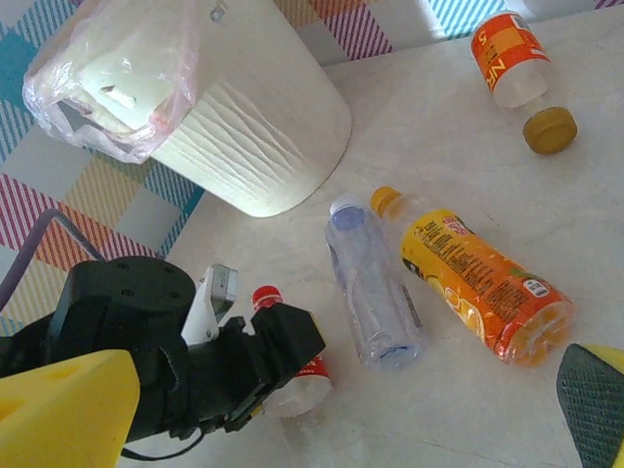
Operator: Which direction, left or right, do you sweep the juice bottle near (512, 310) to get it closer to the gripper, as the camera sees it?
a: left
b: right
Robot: a: left
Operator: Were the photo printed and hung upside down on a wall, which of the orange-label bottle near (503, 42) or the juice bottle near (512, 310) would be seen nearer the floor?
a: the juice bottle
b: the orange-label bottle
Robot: b: the orange-label bottle
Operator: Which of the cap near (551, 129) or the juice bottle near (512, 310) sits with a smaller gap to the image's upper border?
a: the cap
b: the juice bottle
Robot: a: the cap
